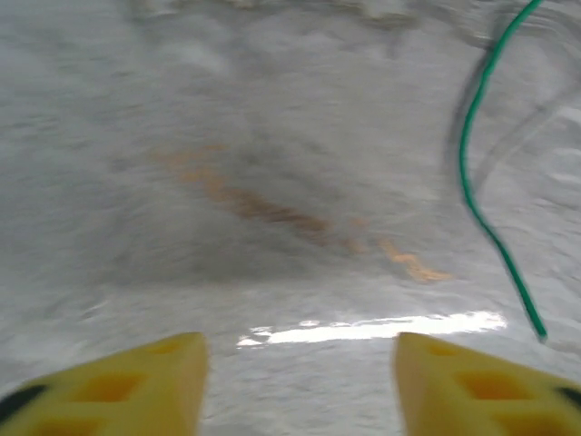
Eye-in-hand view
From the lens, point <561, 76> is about 13.5 cm away.
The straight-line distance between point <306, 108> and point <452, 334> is 10.9 cm.
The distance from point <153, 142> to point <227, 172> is 2.9 cm.
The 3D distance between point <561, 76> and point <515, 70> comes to 1.9 cm.
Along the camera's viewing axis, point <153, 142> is 12.9 cm out.
